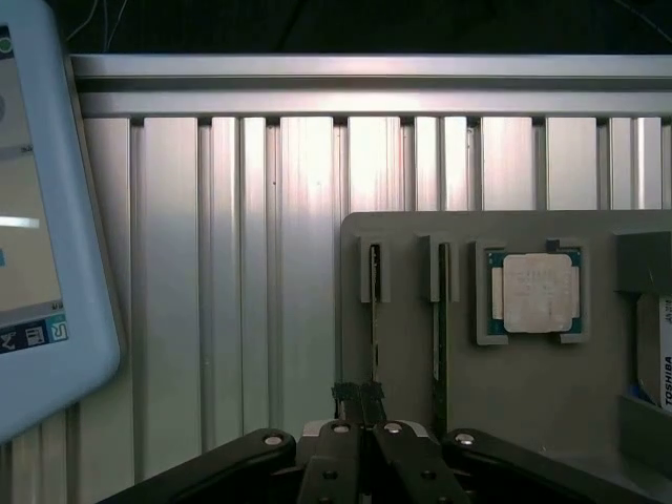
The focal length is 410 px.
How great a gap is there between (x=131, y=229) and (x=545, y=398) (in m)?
0.261

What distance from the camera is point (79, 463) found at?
0.793 ft

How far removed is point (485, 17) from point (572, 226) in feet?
3.488

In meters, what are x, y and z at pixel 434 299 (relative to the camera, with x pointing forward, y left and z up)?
(0.217, -0.052, -0.022)

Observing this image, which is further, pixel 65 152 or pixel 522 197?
pixel 522 197

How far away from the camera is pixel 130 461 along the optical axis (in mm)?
240

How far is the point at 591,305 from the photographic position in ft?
0.785

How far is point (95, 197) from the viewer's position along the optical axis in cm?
22.3

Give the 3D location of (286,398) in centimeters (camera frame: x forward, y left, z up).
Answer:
(24.2, 2.9, -8.3)

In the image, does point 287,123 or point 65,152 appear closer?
point 65,152

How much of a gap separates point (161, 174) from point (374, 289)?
14.2cm

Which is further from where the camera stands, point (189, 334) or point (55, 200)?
point (189, 334)

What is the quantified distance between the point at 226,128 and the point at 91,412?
0.185m

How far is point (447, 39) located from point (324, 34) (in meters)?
0.319

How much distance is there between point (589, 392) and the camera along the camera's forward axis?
0.783ft

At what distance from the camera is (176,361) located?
241mm

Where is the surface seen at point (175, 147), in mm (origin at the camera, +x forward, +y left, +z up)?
(244, 94, 65)

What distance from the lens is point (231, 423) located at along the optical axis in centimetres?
24.3

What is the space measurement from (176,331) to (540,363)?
212 mm

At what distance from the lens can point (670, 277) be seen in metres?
0.204

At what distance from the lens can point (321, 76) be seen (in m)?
0.246
